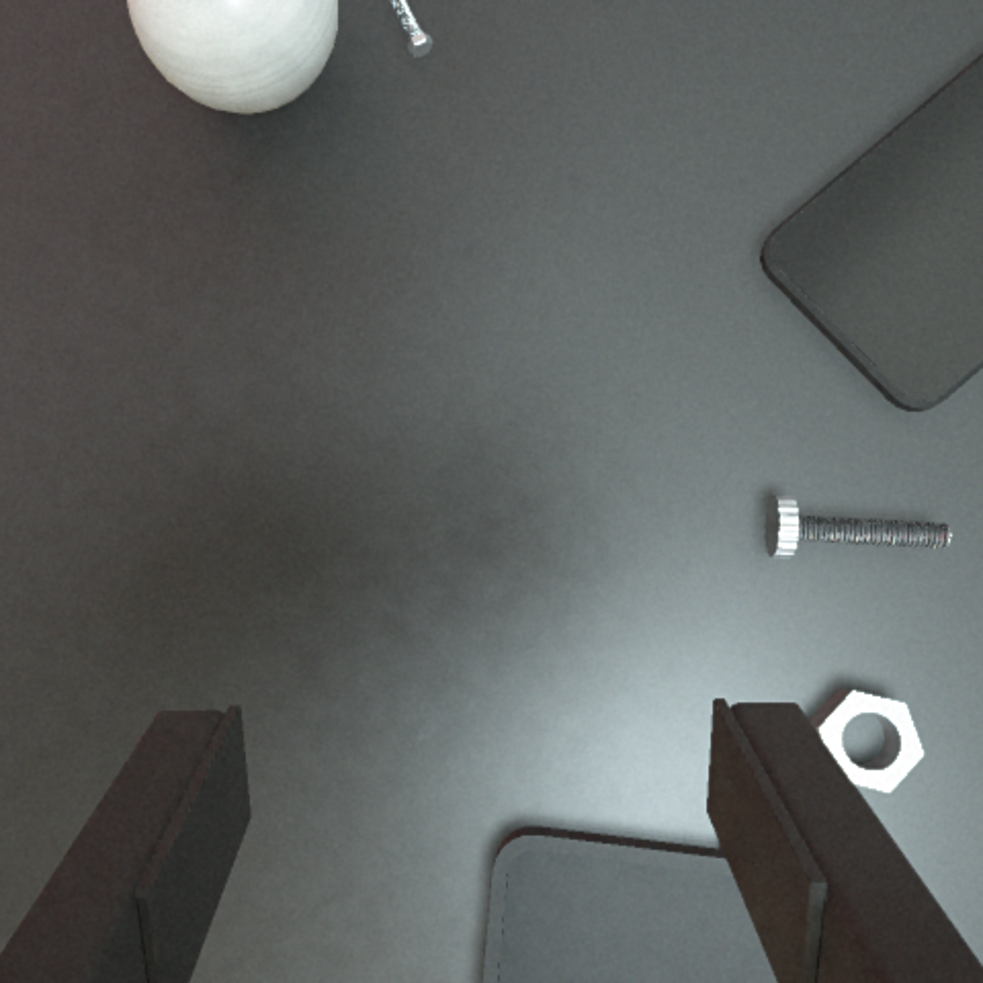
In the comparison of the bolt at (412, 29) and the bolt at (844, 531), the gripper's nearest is the bolt at (844, 531).
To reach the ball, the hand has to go left.
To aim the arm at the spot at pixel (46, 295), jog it 6.0 inches left and 1.9 inches up.
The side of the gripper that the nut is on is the right.
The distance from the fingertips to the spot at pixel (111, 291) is 10.1 inches.
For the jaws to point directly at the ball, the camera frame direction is up.
